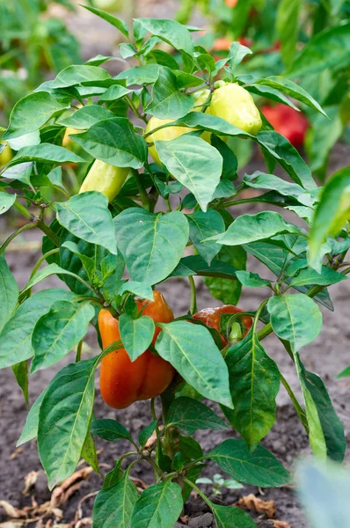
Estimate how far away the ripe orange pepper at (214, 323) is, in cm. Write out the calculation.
Edges: (192, 316), (252, 323)
Real size ≈ 5.4 cm
Apparent size = sqrt((252 - 192)^2 + (323 - 316)^2) = 60 px
Focal length ≈ 1380 px
Distance = focal length * real size / apparent size = 1380 * 5.4 / 60 = 124.2 cm
